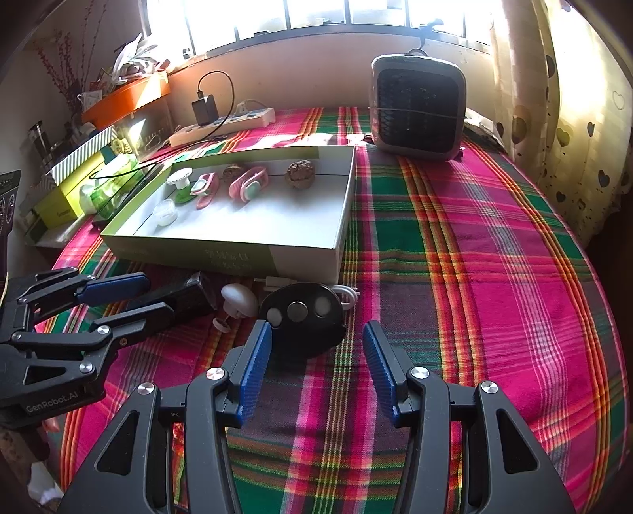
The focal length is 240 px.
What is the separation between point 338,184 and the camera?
0.232m

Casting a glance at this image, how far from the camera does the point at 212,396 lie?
64 millimetres

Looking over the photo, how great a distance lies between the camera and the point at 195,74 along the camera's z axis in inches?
17.72

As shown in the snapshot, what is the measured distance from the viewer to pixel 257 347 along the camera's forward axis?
9.5cm

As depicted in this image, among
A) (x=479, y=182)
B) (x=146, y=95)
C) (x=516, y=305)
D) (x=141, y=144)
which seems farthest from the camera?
(x=141, y=144)

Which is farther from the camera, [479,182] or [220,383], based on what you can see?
[479,182]

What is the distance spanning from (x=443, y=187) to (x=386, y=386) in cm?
22.1

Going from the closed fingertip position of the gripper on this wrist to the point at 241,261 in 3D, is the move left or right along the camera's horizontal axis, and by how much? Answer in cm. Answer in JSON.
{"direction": "left", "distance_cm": 4.8}

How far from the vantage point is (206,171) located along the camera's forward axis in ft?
0.879

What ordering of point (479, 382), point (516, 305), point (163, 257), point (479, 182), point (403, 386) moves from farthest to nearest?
point (479, 182) → point (163, 257) → point (516, 305) → point (479, 382) → point (403, 386)

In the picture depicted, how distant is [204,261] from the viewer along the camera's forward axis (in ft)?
0.531

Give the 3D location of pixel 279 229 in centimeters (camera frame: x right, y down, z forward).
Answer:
(-2.8, -2.9, 19.6)

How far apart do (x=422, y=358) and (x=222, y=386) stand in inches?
4.05

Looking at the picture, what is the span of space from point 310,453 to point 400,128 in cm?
30.8

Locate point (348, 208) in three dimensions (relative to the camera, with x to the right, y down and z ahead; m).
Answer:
(0.025, -0.042, 0.177)

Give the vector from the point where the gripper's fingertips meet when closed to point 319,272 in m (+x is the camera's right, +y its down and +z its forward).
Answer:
(0.001, -0.032, 0.011)

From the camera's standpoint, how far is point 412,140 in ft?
0.799

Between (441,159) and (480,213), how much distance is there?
0.101 meters

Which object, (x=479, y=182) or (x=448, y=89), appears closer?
(x=448, y=89)

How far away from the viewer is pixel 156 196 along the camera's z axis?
249mm

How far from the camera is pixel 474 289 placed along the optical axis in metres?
0.140

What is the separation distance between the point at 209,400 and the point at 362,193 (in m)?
0.210

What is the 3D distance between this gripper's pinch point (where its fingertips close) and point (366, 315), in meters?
0.033

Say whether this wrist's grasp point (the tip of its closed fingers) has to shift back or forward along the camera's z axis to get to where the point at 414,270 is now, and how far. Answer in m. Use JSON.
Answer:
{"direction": "forward", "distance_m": 0.028}

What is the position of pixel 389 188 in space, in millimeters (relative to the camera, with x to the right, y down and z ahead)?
(73, -75, 224)

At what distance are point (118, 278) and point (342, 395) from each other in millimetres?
163

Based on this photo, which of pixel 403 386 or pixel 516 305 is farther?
pixel 516 305
